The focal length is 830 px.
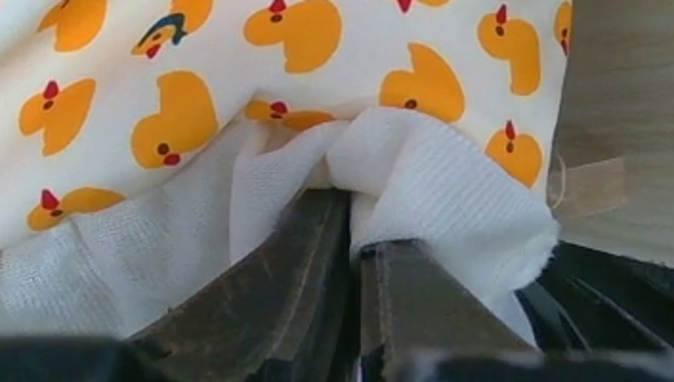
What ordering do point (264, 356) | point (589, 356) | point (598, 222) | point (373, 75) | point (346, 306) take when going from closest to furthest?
point (589, 356), point (264, 356), point (346, 306), point (373, 75), point (598, 222)

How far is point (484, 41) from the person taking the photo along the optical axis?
141mm

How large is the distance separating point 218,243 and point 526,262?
54 mm

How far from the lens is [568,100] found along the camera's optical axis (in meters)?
0.23

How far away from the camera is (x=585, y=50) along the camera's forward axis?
215mm

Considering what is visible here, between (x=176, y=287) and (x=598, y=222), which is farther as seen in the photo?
(x=598, y=222)

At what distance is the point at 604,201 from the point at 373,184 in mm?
111

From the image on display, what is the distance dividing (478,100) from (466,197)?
2.8cm

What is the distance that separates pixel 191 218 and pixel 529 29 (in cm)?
6.9

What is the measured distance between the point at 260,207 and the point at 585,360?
0.10m

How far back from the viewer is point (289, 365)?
0.07 m

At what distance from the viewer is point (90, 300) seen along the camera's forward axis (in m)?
0.16

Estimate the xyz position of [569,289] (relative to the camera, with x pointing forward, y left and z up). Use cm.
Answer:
(24.6, -7.0, -2.9)

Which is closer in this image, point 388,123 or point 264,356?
point 264,356

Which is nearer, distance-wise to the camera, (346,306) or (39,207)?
(346,306)

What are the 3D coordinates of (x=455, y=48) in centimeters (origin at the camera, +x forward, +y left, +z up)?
(13.9, -2.0, 2.4)

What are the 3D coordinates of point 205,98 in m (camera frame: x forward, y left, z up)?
(0.142, 0.022, 0.016)

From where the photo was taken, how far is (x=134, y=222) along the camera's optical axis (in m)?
0.15

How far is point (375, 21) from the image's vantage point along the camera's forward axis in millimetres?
138

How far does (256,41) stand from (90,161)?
0.120 feet

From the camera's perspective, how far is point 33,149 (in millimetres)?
148

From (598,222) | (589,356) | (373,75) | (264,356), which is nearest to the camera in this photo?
(589,356)

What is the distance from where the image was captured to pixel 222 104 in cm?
14.1
